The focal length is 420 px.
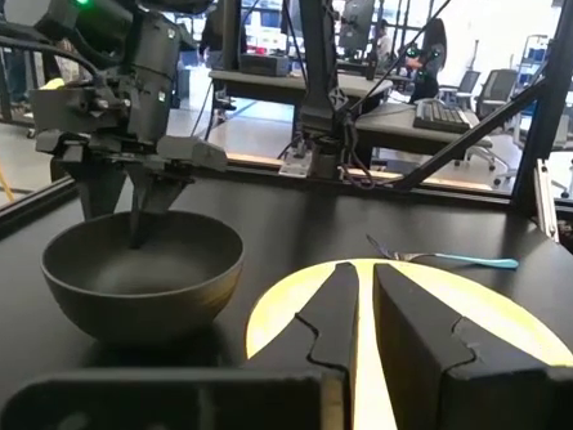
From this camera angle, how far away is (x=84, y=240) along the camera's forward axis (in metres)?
0.38

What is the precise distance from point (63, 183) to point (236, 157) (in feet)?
1.01

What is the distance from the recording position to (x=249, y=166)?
80.2 centimetres

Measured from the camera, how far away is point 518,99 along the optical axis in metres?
0.66

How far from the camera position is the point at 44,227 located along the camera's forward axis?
53.9cm

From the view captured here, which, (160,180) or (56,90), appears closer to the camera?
(56,90)

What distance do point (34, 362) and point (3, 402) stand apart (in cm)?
3.7

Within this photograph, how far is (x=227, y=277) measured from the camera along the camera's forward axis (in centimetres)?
32.0

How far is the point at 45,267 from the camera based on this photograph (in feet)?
1.02

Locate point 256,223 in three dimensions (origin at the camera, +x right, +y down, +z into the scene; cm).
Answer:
(-3.9, 1.1, 58.6)

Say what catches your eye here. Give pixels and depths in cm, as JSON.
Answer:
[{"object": "plate", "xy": [495, 310], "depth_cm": 38.6}]

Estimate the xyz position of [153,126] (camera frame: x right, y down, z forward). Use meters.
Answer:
(-0.116, -0.078, 0.380)

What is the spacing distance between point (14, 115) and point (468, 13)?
4339 mm

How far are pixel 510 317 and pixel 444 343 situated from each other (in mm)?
371

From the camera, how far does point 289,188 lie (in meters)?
0.73

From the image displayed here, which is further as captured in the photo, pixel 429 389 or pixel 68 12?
pixel 68 12

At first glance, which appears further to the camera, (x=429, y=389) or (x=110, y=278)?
(x=110, y=278)

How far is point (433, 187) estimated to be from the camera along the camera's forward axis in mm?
759
